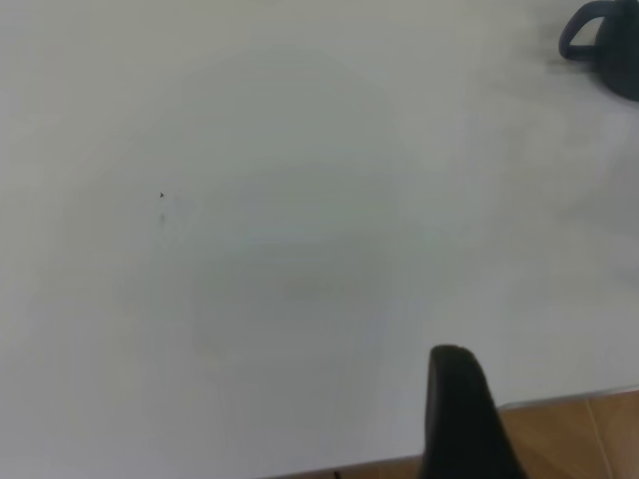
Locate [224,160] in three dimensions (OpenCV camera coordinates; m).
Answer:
(-0.080, -0.067, 0.557)

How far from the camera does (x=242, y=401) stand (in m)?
0.47

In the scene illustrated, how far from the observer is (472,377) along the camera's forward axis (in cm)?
11.0

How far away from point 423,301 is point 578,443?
1027 mm

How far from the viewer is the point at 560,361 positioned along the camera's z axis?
467 millimetres

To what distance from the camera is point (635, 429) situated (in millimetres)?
1348

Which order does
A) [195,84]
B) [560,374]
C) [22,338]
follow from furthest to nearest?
[195,84] → [22,338] → [560,374]

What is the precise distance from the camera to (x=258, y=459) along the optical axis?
45.0 cm

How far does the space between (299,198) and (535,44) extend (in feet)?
0.85

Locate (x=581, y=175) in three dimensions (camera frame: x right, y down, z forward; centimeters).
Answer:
(21.1, -5.2, 53.2)

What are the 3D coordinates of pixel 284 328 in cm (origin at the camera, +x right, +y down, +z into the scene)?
(-2.6, 6.6, 48.9)

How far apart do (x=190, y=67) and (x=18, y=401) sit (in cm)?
31.7

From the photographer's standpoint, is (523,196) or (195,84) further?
(195,84)

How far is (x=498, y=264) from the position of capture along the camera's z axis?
19.74 inches

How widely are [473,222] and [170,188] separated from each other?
24.8cm

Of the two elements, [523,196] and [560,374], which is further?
[523,196]

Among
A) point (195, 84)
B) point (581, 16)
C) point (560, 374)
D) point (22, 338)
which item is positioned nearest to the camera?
point (560, 374)

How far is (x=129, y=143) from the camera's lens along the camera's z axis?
0.57 m

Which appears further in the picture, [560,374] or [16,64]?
[16,64]

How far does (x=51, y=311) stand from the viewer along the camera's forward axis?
505 millimetres

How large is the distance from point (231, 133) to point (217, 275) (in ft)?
0.44

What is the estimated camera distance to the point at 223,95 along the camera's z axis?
0.59 m

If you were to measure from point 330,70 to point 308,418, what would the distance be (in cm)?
30.9
